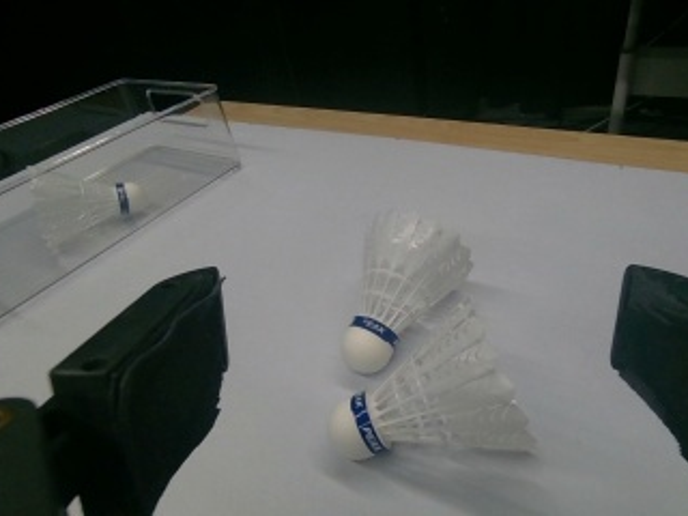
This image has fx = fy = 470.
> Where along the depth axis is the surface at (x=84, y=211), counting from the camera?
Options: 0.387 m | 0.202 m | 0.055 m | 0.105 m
0.387 m
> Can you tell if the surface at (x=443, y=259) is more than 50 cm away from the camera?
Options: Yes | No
No
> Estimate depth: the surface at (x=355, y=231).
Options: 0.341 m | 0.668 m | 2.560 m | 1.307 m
0.341 m
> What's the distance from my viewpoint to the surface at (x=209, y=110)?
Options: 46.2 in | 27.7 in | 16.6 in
16.6 in
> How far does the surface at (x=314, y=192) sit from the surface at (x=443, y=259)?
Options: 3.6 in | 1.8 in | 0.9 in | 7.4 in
7.4 in
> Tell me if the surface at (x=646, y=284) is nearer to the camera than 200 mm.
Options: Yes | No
Yes
